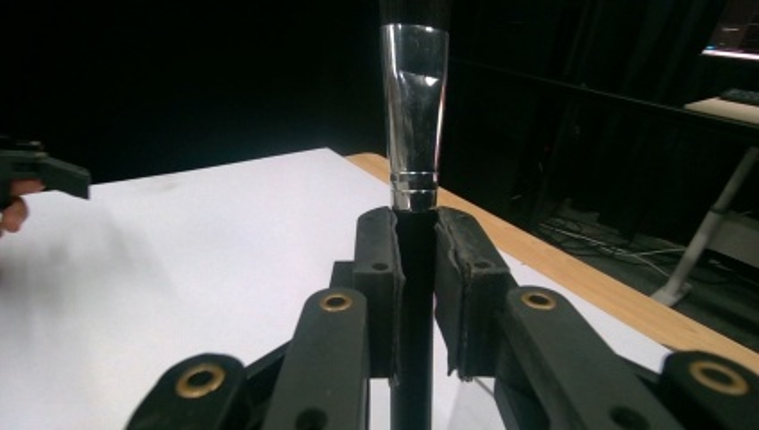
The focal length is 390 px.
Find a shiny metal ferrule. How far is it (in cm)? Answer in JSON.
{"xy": [414, 43], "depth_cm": 8.3}
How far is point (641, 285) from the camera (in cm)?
156.0
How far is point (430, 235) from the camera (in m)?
0.094
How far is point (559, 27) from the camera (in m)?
1.433
